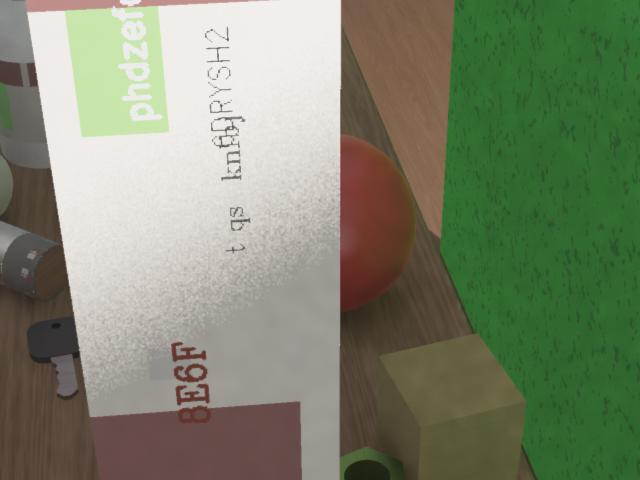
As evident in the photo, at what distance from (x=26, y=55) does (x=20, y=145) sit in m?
0.052

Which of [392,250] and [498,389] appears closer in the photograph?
[498,389]

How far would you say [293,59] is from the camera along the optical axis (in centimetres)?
20.7

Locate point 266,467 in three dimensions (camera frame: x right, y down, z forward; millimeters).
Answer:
(-11, 49, 261)

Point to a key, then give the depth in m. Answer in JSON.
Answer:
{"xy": [56, 351], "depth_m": 0.503}

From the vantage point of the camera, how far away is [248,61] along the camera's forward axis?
0.207 metres

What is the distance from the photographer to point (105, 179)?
0.217m

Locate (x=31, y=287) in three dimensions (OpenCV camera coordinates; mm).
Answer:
(-123, 20, 522)

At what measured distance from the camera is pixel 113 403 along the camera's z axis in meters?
0.247

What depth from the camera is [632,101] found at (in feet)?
3.210

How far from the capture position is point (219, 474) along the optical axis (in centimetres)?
26.1

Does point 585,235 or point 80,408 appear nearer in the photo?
point 80,408

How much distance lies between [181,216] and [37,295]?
320 mm

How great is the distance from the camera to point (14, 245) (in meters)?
0.528

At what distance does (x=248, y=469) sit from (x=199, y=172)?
0.075 m

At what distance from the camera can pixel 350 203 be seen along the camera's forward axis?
0.483 metres

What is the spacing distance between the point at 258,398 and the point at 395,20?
2144 millimetres

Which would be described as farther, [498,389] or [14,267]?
[14,267]
